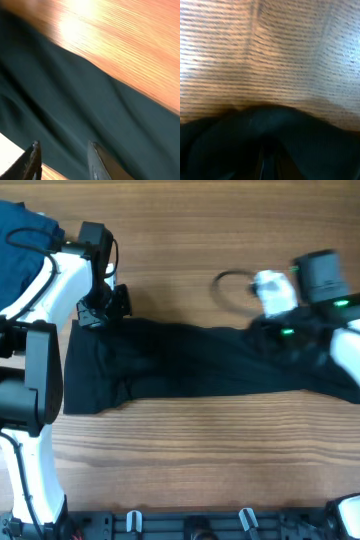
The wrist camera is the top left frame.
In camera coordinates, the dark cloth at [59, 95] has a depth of two hundred thirteen millimetres.
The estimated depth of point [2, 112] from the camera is two hundred twenty-nine millimetres.
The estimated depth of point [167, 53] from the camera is one hundred eighty-nine millimetres.
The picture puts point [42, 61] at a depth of two hundred seventeen millimetres.
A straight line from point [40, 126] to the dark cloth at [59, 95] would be fifty-two millimetres long.
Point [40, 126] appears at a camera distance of two hundred eighteen millimetres.
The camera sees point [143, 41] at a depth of one hundred ninety-four millimetres.
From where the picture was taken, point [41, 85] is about two hundred seventeen millimetres away.
